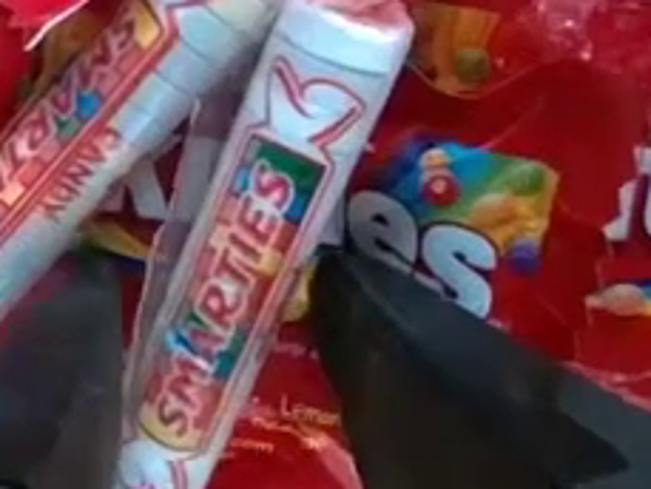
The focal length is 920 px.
[INFO] viewer distance to the pinkish-tan stick seen at (237,257): 0.090 m
[INFO] the pinkish-tan stick seen at (237,257) → the surface at (154,430) length: 0.022 m
[INFO] depth reading for the surface at (123,456): 0.099 m
[INFO] deeper object, the surface at (154,430) vs the surface at (589,425): The surface at (154,430)
[INFO] the surface at (649,328) / the surface at (515,271) distance: 0.014 m
